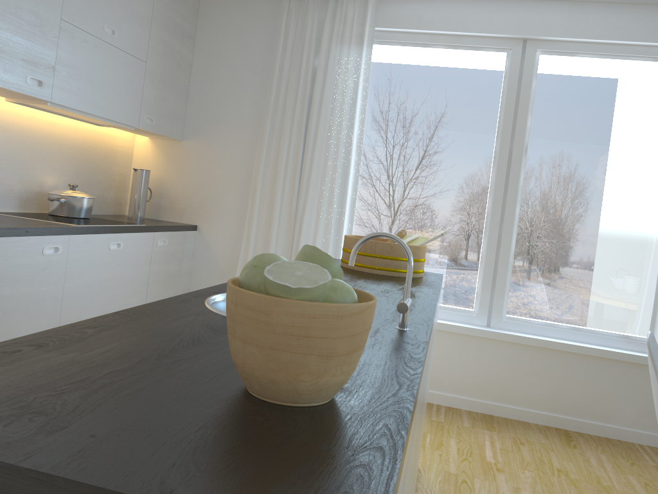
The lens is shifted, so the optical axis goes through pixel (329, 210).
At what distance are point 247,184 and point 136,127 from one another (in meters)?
0.87

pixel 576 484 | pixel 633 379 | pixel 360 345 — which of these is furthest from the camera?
pixel 633 379

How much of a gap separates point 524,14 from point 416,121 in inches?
38.0

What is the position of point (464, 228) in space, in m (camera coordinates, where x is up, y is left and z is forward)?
(-0.11, -0.91, 3.84)

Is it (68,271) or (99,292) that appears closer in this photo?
(68,271)

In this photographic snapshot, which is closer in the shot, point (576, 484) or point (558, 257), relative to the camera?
point (576, 484)

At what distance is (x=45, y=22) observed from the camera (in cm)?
273

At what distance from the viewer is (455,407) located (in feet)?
12.2

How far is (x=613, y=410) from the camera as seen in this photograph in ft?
11.6

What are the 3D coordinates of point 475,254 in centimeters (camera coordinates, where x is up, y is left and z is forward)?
(-29, -98, 382)

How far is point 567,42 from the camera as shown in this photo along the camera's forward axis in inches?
145

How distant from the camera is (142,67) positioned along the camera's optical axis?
3574 mm

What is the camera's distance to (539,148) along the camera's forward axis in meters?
3.75

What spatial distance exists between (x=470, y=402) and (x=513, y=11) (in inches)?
101

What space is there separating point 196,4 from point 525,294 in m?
3.09

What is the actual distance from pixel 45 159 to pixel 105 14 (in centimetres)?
94

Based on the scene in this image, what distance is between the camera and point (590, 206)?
367 centimetres

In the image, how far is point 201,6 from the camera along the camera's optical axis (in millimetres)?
4190

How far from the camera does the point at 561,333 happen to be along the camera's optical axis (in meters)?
3.66

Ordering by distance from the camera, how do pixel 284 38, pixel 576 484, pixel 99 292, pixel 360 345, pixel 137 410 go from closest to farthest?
pixel 137 410 < pixel 360 345 < pixel 576 484 < pixel 99 292 < pixel 284 38

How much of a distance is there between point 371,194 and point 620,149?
1.63 m

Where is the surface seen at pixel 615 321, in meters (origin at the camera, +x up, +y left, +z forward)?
(-0.71, -1.83, 3.63)

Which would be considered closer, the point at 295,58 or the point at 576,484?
the point at 576,484
